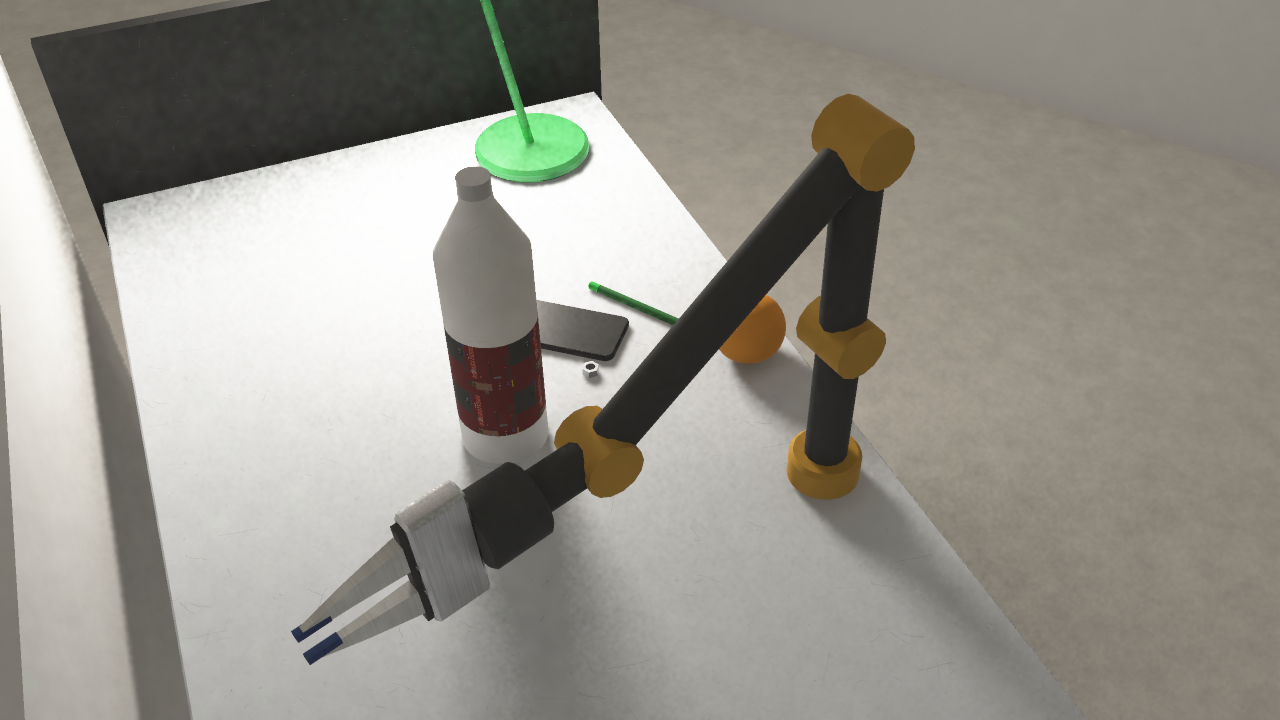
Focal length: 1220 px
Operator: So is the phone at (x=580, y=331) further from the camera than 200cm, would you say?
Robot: No
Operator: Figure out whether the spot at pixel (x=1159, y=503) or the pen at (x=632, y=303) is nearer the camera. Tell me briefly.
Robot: The pen at (x=632, y=303) is nearer the lens.
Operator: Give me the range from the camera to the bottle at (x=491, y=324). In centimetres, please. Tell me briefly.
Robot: Looks like 108cm.
